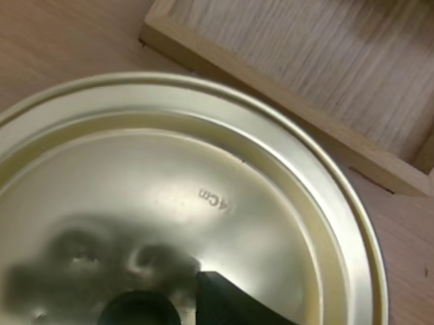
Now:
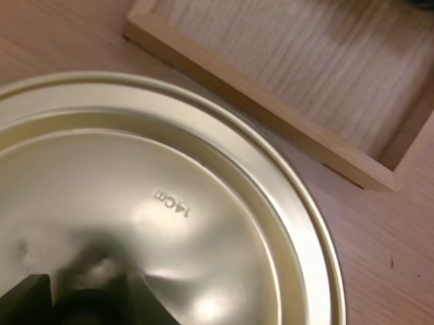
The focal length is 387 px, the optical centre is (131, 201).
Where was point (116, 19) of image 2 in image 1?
[131, 22]
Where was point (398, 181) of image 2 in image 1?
[433, 185]
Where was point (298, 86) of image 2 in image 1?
[322, 87]
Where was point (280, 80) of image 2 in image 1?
[304, 82]
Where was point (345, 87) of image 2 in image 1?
[373, 87]
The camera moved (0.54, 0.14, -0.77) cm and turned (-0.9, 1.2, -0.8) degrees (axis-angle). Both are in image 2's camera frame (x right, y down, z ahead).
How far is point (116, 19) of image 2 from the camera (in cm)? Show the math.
Same point in image 1: (131, 22)
Lens distortion: small
With the camera's turn undone = (131, 22) rotated by (0.9, -1.2, 0.8) degrees = (125, 14)
Shift in x = 125 - 116 = 9 px, too small to triangulate
Estimated depth ≈ 20.2 cm
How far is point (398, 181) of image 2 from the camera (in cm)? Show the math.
Same point in image 1: (433, 185)
Lens distortion: too large to triangulate
Estimated depth ≈ 19.3 cm
